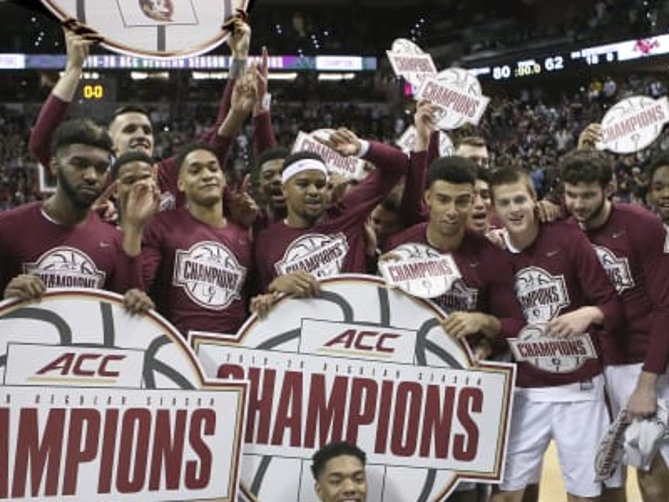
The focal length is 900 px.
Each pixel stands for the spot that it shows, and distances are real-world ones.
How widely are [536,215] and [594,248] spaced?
274 millimetres

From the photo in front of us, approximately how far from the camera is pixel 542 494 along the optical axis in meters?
5.77

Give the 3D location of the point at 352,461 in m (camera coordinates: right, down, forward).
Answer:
(0.06, 0.73, 3.10)

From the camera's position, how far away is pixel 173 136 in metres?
26.5

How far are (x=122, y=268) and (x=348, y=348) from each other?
2.86 feet

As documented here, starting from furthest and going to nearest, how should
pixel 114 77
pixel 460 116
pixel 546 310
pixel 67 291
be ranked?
pixel 114 77 → pixel 460 116 → pixel 546 310 → pixel 67 291

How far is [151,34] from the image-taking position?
10.0 ft

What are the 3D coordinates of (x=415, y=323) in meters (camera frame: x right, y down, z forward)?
(0.31, 0.27, 3.38)

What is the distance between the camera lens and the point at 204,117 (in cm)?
2943

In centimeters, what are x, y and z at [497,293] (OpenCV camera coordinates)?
(66, 17, 362)

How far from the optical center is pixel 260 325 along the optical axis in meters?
3.28

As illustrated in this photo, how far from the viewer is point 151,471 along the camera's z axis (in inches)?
119

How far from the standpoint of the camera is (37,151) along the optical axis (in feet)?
12.0

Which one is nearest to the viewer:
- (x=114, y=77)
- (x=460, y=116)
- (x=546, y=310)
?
(x=546, y=310)

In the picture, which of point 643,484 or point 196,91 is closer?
point 643,484

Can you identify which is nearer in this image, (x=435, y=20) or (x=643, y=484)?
(x=643, y=484)

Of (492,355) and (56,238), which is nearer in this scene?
(56,238)

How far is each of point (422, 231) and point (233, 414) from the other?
3.73 feet

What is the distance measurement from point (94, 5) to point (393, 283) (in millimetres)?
1437

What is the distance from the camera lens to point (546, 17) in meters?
29.5

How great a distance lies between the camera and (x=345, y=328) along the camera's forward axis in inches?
131

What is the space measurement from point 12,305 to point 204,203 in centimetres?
96

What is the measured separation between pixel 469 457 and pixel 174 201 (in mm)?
1742
